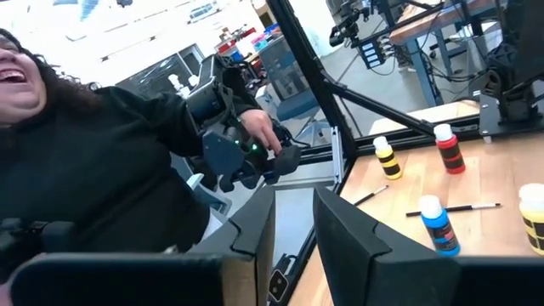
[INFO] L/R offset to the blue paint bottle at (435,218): 22cm to the right
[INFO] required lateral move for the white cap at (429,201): right
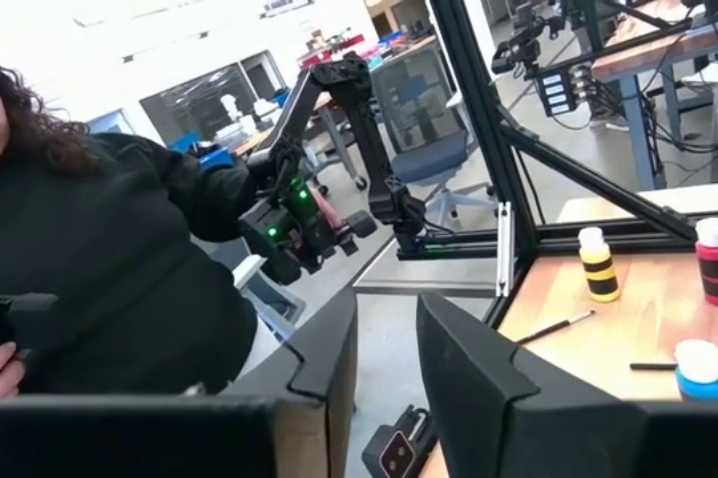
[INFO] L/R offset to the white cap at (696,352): 26cm to the right
